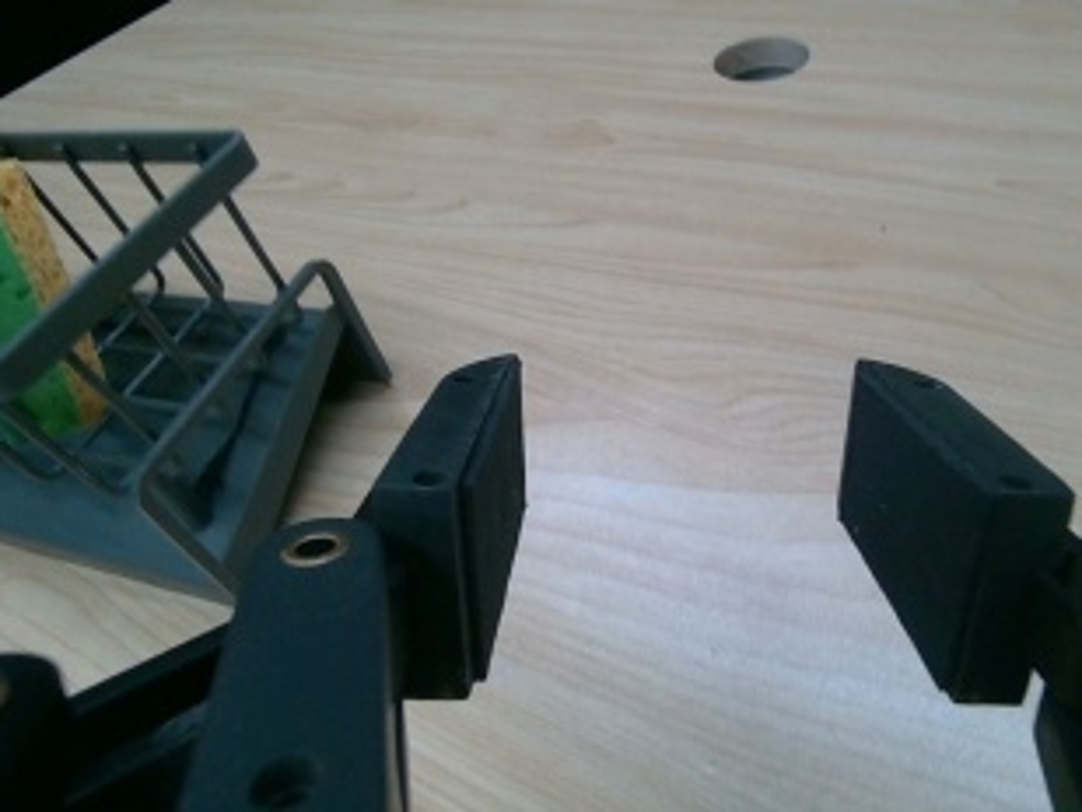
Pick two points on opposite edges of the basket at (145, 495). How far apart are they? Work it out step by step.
Actual size ≈ 13.2 cm
Edges: (72, 557), (187, 135)
Size in pixels = √((187 - 72)² + (557 - 135)²) = 437 px
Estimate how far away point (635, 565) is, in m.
0.215
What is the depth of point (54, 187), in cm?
43.8
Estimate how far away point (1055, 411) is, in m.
0.226
